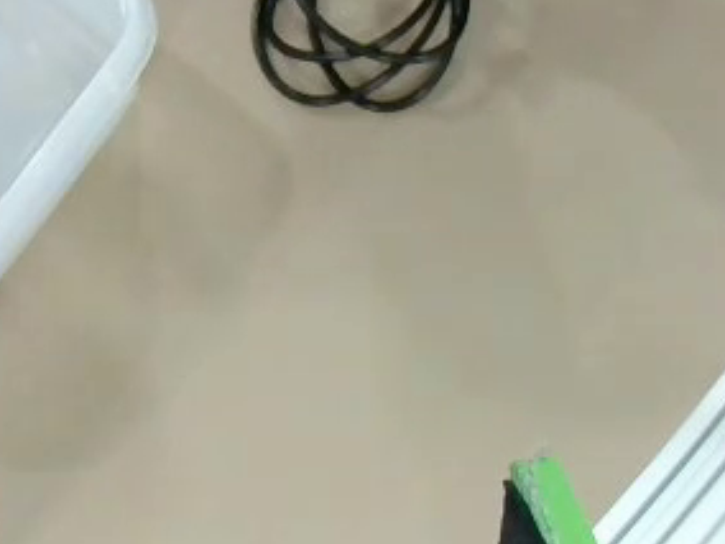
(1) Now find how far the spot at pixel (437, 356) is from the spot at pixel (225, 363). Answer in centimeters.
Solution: About 11.8 cm
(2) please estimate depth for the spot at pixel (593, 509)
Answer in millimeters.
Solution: About 518 mm
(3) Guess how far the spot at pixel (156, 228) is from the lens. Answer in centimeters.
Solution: About 50.8 cm
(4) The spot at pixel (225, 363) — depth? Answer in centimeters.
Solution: About 50.5 cm
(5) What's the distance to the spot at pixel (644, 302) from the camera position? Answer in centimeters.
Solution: About 53.3 cm
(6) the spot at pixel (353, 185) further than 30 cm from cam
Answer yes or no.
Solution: Yes
